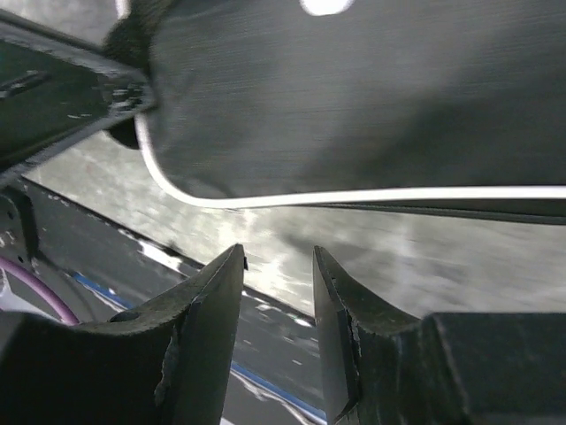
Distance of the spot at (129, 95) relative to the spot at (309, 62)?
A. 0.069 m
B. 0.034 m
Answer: A.
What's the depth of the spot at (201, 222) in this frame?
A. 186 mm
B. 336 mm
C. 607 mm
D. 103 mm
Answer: A.
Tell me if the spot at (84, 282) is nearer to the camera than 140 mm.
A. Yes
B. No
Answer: B.
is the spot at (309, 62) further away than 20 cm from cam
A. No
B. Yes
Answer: A.
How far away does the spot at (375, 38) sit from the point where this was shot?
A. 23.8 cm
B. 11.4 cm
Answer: B.
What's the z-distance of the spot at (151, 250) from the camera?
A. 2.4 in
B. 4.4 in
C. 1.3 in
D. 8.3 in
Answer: D.
